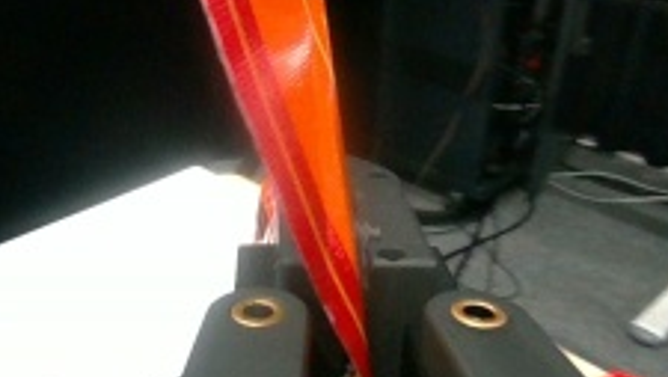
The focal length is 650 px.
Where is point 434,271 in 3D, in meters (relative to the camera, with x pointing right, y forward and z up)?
(0.012, 0.080, -0.010)

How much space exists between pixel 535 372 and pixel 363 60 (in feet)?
5.226

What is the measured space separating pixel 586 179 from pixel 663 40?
470 mm

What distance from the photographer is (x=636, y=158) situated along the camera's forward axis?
2.243 meters

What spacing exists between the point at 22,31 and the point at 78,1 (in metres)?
0.138

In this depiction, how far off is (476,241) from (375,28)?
25.78 inches

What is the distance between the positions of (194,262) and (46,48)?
0.832 metres

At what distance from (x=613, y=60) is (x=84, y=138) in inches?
65.28

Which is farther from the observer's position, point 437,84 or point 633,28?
point 633,28

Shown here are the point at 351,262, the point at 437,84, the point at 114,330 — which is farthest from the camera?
the point at 437,84

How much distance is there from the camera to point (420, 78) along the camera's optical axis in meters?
1.644

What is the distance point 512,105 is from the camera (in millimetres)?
1907

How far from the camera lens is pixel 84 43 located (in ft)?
4.341

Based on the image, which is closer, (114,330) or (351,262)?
(351,262)

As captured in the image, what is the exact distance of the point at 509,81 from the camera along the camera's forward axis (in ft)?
6.488

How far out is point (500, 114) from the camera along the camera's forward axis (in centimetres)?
188.7

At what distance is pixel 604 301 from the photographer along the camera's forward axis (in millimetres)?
1637

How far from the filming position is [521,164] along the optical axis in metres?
1.932

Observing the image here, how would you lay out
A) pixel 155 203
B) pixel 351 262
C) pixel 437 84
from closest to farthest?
pixel 351 262, pixel 155 203, pixel 437 84

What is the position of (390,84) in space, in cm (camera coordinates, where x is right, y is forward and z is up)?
(13.6, 164.2, 26.1)

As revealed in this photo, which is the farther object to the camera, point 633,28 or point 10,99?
point 633,28

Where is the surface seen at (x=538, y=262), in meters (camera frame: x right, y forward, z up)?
(0.530, 1.762, -0.194)

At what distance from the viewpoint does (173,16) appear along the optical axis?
1.496 metres
